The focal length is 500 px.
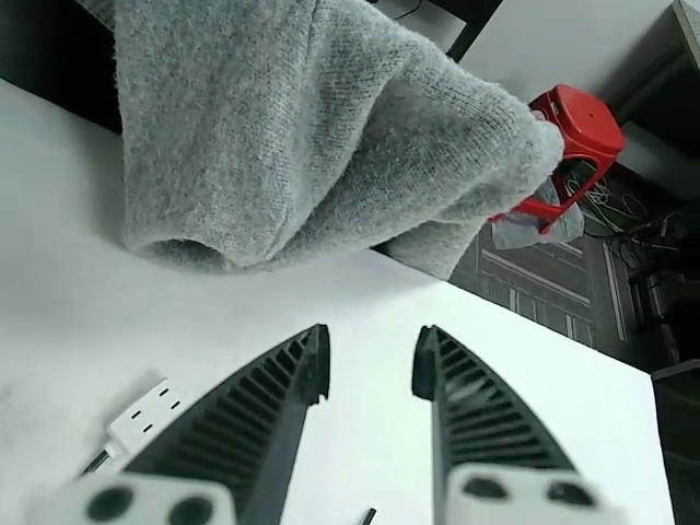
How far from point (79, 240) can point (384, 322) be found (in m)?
0.273

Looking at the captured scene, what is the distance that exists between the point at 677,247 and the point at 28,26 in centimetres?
186.5

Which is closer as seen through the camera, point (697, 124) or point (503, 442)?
point (503, 442)

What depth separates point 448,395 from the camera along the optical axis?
0.102m

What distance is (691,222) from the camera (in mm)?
1616

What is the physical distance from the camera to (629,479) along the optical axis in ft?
1.586

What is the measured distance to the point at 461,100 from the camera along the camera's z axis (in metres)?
0.259

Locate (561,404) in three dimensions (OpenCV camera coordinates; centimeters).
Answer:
(21.9, 14.8, 50.0)

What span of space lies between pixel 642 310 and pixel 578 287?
27.2 cm

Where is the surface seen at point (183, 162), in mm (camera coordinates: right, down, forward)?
(-88, -52, 275)

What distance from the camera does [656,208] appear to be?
6.714 ft

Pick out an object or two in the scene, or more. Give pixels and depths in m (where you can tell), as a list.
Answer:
- white outlet socket (141,412): 0.353 m
- grey sleeve (296,142): 0.264 m
- red stool (573,142)

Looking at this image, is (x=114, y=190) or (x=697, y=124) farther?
(x=697, y=124)

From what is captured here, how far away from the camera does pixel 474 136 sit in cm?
26.6

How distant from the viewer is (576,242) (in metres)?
1.788

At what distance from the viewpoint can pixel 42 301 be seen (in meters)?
0.371

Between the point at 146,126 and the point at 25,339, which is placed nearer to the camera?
the point at 146,126

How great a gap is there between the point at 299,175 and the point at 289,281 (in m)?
0.195
